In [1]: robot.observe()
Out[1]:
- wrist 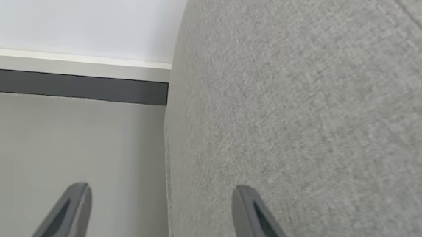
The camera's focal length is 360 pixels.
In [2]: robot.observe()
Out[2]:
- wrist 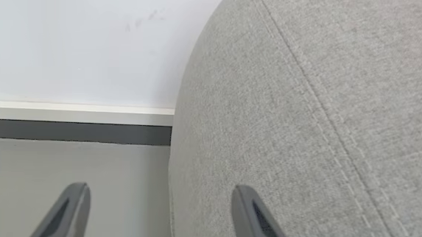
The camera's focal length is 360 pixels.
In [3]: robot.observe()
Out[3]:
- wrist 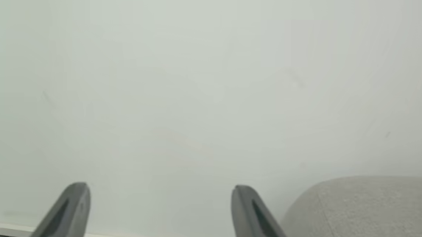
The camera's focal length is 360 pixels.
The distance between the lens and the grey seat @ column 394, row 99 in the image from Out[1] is 102 mm.
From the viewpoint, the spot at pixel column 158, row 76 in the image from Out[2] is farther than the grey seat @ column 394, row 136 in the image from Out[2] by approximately 384 mm.
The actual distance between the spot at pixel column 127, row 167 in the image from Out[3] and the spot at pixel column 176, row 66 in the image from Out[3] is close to 215 mm.
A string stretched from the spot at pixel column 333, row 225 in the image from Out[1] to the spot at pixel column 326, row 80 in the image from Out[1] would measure 48 mm.
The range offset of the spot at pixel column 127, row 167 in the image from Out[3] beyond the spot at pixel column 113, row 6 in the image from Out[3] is 92 mm.
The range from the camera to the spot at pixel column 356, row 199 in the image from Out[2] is 130 mm.
